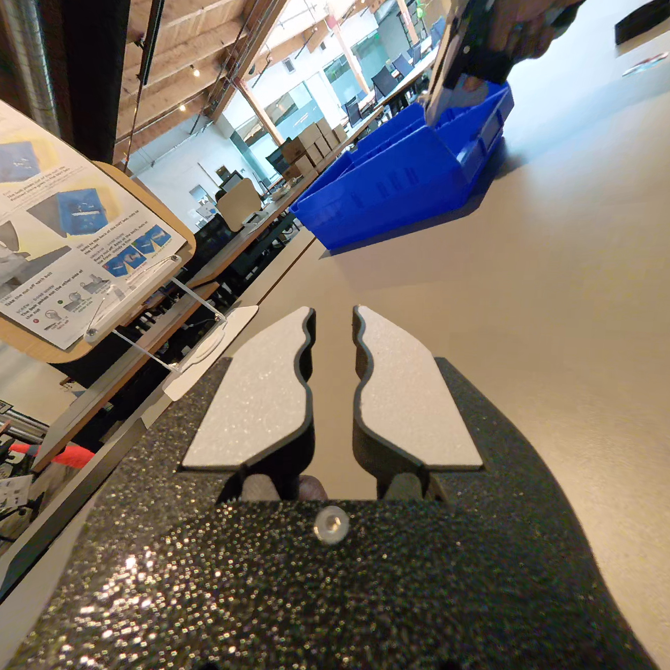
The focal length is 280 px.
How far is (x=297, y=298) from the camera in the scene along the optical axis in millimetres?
469

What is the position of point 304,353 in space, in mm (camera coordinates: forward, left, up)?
(98, 11, -7)

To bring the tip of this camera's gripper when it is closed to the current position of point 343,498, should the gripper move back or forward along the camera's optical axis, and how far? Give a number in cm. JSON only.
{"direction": "forward", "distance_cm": 3.5}

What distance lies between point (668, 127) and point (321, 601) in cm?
39.0

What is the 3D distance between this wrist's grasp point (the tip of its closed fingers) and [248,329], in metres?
0.399

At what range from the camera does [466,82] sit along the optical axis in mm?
319

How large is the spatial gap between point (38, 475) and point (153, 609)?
6240mm

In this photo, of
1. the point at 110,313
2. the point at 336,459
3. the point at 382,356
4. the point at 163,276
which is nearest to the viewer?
the point at 382,356

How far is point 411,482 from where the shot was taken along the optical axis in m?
0.060

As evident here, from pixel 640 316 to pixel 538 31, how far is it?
0.334 metres

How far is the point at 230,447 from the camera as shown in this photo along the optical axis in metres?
0.067

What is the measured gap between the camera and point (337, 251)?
1.674ft

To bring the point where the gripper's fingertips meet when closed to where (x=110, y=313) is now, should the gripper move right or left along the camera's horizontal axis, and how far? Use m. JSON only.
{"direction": "left", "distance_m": 0.382}

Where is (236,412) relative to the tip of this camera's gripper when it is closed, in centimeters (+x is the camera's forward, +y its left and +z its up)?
(-6.8, 2.6, -3.1)

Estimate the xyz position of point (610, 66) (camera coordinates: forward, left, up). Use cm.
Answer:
(36.3, -35.6, 34.7)

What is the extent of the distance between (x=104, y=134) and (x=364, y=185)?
4.951 meters

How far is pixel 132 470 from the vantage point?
6.2cm

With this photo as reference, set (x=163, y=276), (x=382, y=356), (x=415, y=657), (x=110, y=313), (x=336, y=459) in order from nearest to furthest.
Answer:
(x=415, y=657), (x=382, y=356), (x=336, y=459), (x=110, y=313), (x=163, y=276)

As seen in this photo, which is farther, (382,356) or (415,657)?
(382,356)

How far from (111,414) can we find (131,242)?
1.412 meters

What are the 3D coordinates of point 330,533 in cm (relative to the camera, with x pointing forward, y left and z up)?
(5.2, 0.1, -3.7)

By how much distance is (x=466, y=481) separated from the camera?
6.1 cm

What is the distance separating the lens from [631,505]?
10.7 centimetres

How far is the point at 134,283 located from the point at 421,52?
22.724 feet

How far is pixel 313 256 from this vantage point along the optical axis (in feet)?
1.882

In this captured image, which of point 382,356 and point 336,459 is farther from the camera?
point 336,459

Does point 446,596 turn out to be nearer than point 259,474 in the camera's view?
Yes
